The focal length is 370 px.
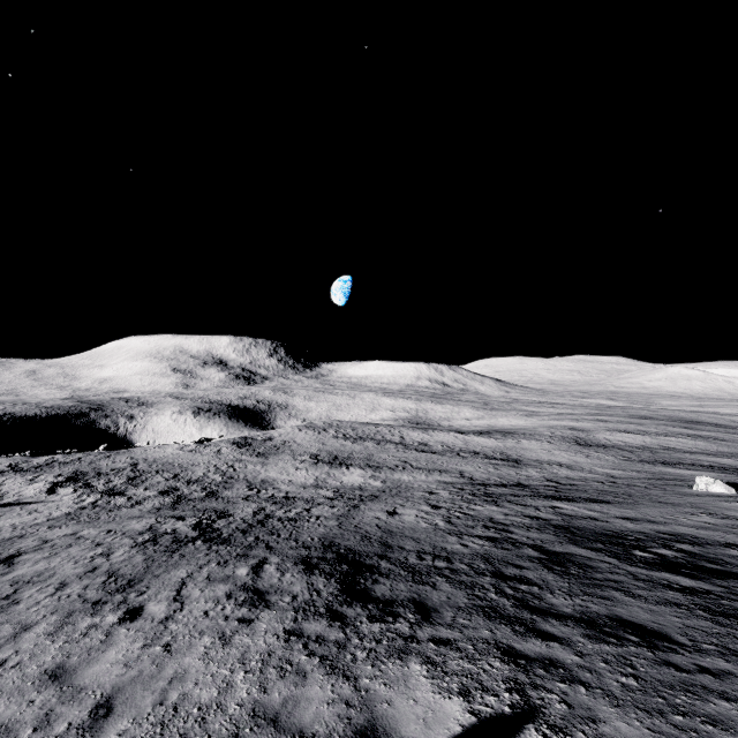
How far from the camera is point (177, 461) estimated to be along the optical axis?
40.6 m

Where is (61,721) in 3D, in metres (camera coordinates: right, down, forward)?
(-4.34, 4.98, 5.21)

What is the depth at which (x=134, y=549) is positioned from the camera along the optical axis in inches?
534

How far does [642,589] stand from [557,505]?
38.9 ft

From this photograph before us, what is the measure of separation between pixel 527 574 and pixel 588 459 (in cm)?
4217

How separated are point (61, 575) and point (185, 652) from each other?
730 centimetres

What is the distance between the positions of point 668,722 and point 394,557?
26.4 feet

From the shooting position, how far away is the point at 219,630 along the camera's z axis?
7.56 m

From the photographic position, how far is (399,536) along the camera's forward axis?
14.4 meters

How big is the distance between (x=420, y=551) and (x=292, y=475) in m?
23.5

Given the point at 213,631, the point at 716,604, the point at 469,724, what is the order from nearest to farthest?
the point at 469,724 < the point at 213,631 < the point at 716,604

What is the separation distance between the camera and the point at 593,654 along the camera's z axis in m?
6.21

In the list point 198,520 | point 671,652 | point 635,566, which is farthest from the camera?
point 198,520

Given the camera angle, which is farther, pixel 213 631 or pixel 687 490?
pixel 687 490

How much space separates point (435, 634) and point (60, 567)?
12.2 meters

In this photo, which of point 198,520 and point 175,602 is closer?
point 175,602

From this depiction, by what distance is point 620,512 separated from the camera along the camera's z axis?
718 inches

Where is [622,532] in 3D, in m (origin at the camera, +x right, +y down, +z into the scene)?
(10.02, 6.46, 14.60)

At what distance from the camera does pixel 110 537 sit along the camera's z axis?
15.4 metres

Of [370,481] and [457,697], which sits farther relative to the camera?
[370,481]

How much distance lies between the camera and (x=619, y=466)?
4047 centimetres

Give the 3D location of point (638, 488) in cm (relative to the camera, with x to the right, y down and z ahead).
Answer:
(1950, 864, 2672)

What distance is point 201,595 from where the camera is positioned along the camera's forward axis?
30.5 ft
